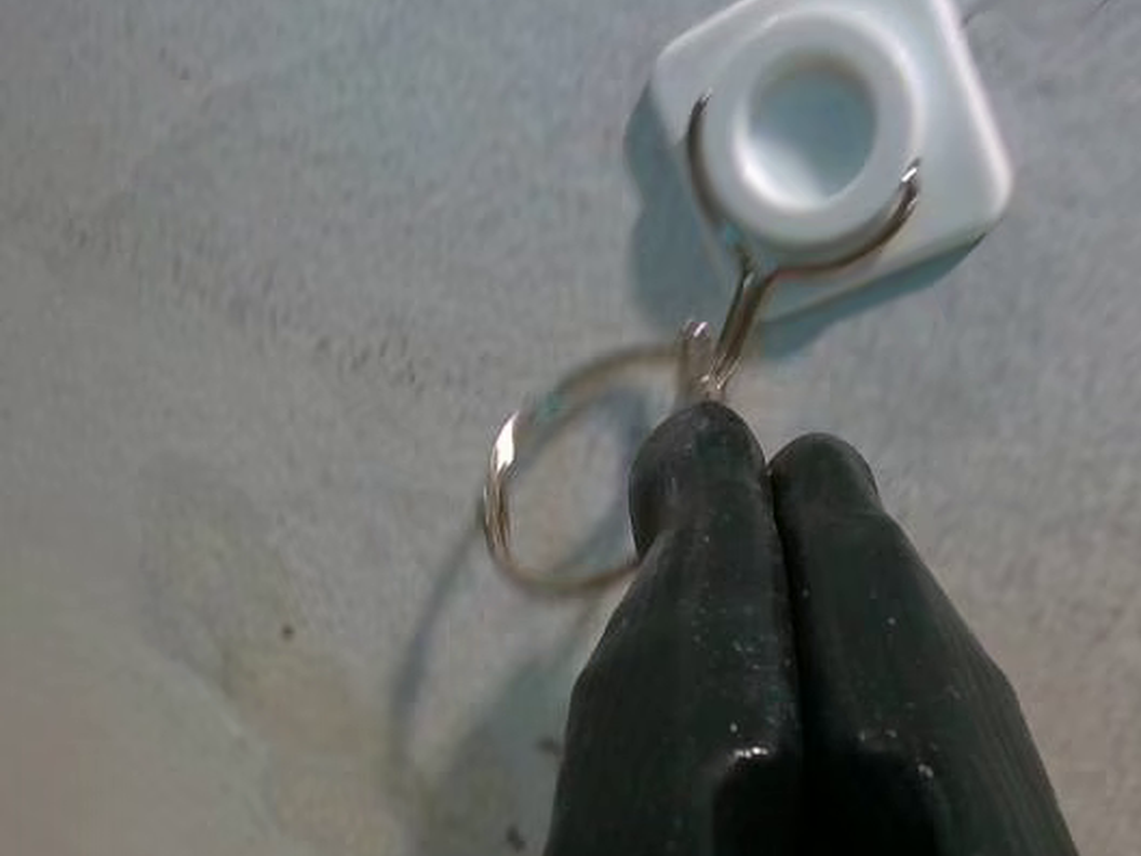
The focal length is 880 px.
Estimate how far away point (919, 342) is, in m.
0.117
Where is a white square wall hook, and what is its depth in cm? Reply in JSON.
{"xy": [837, 81], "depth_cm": 10.8}
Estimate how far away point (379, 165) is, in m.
0.146
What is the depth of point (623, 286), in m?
0.133
